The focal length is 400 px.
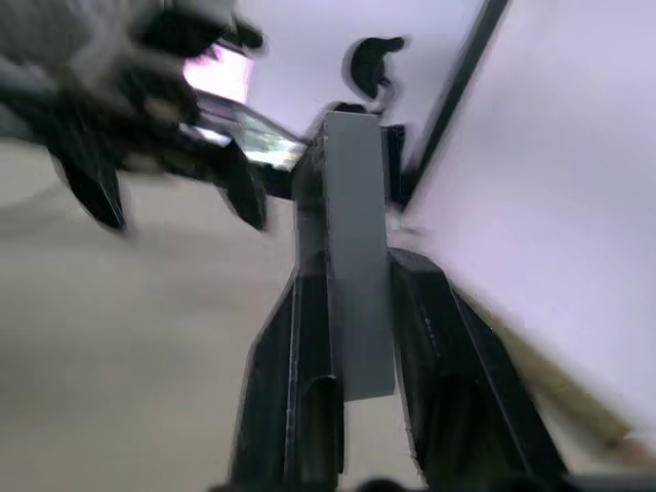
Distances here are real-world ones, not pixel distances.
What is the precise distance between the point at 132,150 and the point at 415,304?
198 millimetres

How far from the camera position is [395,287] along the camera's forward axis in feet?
0.29

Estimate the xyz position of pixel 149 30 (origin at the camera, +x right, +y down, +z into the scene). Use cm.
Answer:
(-8.5, -10.1, 18.9)

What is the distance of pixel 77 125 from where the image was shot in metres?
0.19

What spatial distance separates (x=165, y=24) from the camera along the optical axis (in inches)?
7.31

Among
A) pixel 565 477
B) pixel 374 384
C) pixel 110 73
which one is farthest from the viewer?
pixel 110 73

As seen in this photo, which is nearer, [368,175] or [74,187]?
[368,175]

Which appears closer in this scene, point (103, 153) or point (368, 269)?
point (368, 269)

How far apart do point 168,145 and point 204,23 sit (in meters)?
0.07

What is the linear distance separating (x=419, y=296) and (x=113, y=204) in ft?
0.59

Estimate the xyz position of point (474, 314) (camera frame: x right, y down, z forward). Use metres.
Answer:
(0.026, 0.013, 0.070)

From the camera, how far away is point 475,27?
0.94m

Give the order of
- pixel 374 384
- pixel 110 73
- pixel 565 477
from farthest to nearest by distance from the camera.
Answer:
pixel 110 73
pixel 374 384
pixel 565 477

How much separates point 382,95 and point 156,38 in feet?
2.38

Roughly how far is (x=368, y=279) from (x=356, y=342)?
1.4cm

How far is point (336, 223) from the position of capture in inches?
3.66

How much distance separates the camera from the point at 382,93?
85.5cm

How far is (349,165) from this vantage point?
9.6 cm

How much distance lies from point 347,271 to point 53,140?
0.18m

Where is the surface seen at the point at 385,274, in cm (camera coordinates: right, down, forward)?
(1.3, 0.7, 9.2)

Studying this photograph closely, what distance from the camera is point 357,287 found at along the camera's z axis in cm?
9.0

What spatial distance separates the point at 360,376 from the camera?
0.09 meters
